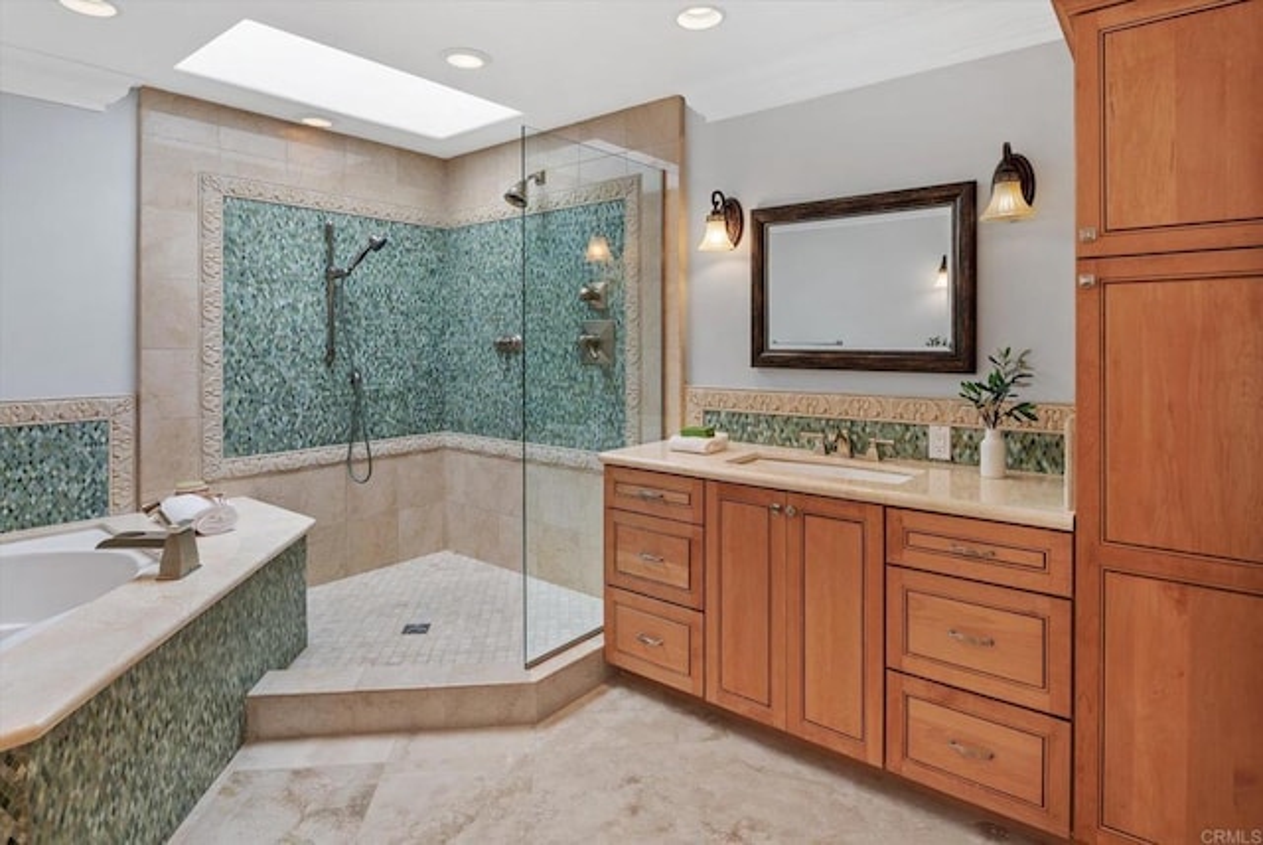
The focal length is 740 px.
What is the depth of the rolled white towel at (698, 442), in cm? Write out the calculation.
Endpoints: (667, 445), (728, 443)
Real size ≈ 24.2 cm
Size in pixels = √((728 − 667)² + (445 − 443)²) = 61 px
Distance = focal length × real size / size in pixels = 740 × 24.2 / 61 = 293.6 cm
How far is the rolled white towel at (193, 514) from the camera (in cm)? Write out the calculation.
Endpoints: (158, 510), (238, 520)
Real size ≈ 31.4 cm
Size in pixels = √((238 − 158)² + (520 − 510)²) = 81 px
Distance = focal length × real size / size in pixels = 740 × 31.4 / 81 = 286.9 cm
